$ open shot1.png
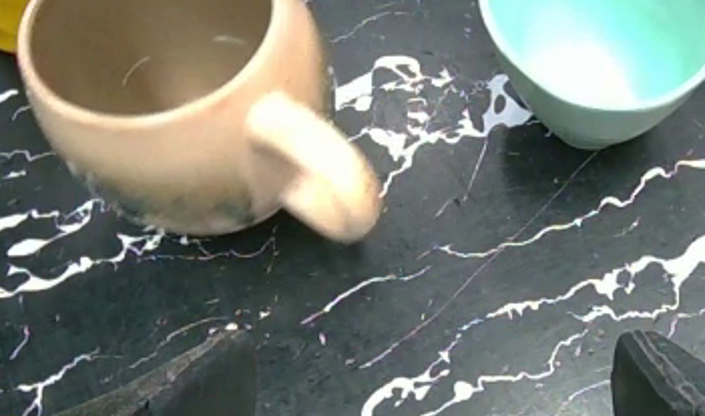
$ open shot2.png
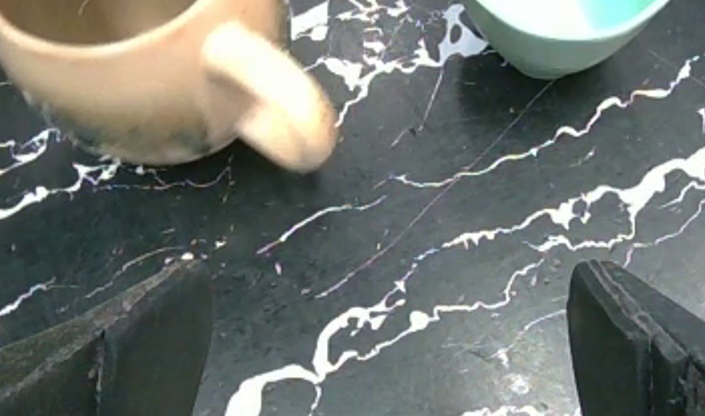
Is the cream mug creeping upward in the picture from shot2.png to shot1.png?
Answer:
no
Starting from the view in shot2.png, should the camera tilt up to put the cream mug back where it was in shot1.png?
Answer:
yes
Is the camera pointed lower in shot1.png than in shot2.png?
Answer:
no
